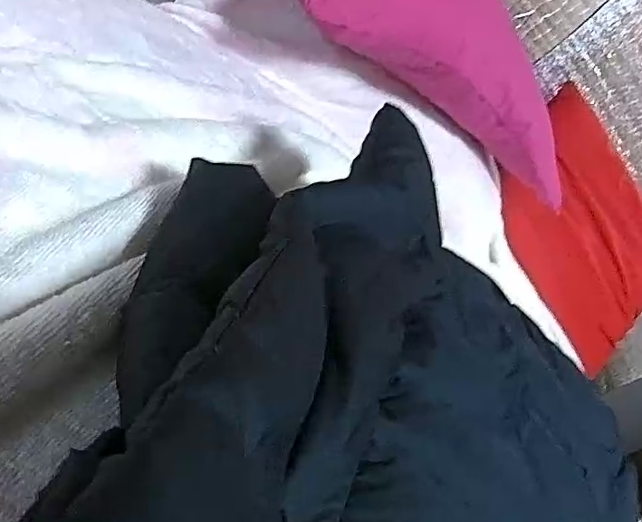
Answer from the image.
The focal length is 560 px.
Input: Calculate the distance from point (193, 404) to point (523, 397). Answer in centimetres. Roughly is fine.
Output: about 20 centimetres
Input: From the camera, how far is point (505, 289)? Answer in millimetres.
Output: about 634 millimetres
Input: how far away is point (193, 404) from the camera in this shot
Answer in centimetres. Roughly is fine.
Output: about 10 centimetres
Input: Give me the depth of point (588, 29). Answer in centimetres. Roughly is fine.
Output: about 85 centimetres
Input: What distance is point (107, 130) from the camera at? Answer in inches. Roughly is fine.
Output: about 9 inches
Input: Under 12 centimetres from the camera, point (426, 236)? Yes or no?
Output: no
